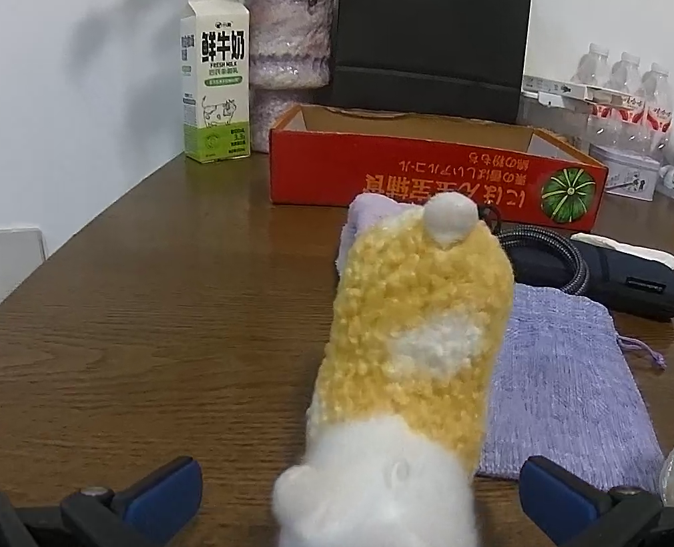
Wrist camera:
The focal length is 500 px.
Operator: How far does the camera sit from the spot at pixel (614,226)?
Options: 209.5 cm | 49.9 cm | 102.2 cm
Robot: 49.9 cm
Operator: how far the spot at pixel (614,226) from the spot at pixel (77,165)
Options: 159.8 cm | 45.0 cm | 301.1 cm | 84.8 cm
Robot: 84.8 cm
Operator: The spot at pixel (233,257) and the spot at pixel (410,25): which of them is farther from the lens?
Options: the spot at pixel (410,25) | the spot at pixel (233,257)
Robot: the spot at pixel (410,25)
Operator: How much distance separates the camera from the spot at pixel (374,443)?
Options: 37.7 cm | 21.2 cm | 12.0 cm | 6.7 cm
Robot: 12.0 cm
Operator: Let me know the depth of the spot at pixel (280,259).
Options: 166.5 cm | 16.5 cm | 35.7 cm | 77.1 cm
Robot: 35.7 cm
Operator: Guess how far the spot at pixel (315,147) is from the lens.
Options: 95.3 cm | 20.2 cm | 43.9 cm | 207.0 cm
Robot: 43.9 cm
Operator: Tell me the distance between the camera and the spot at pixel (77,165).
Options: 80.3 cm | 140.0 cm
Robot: 80.3 cm
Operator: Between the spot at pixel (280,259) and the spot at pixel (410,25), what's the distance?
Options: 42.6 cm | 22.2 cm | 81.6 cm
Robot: 42.6 cm
